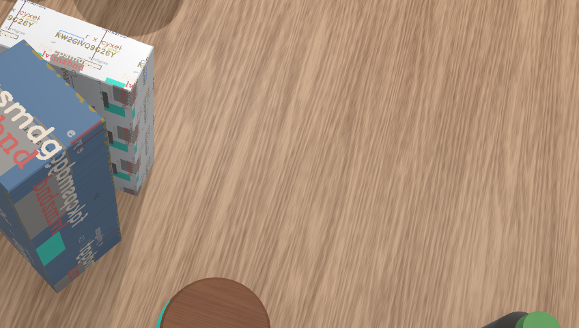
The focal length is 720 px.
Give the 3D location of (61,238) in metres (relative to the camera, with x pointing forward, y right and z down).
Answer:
(0.487, -0.154, 0.051)

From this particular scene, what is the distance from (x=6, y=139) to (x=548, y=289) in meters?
0.47

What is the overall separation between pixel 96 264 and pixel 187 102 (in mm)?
168

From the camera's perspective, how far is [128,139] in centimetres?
51.6

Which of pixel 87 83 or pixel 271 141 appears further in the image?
pixel 271 141

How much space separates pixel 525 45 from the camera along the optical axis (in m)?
0.75

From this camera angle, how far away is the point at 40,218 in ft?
1.43

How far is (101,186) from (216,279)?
9.8cm

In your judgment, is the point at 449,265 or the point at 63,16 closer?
the point at 63,16

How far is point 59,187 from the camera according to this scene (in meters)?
0.42

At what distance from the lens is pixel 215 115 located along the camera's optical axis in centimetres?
65.7

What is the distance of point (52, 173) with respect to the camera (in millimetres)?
402

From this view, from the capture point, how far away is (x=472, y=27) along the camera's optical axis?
749 mm

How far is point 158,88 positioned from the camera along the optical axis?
0.66 m

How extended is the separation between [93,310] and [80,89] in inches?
7.51

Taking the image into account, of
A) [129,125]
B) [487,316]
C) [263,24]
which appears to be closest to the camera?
[129,125]

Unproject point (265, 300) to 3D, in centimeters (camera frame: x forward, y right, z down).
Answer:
(59.4, -1.9, 11.2)
